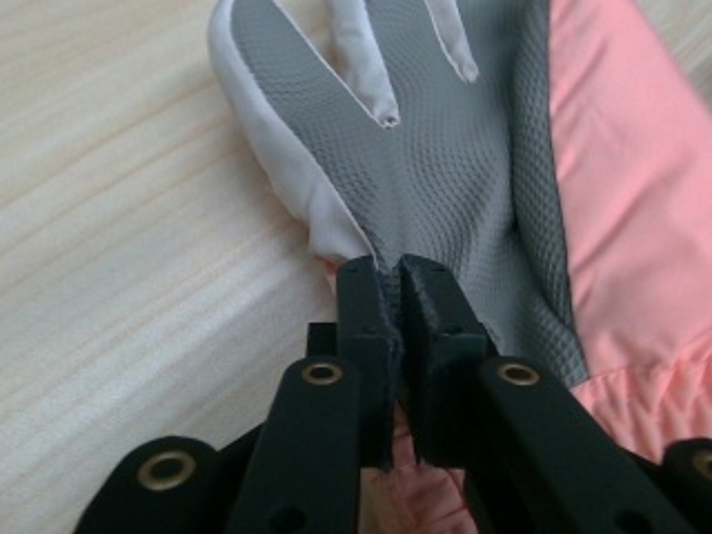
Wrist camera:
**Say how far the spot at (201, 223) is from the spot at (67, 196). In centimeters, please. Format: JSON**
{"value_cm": 3.8}

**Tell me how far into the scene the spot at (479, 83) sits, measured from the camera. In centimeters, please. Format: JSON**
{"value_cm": 15.8}

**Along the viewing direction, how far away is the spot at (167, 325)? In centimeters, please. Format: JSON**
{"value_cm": 12.2}

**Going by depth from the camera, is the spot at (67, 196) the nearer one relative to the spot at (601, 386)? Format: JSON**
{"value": false}

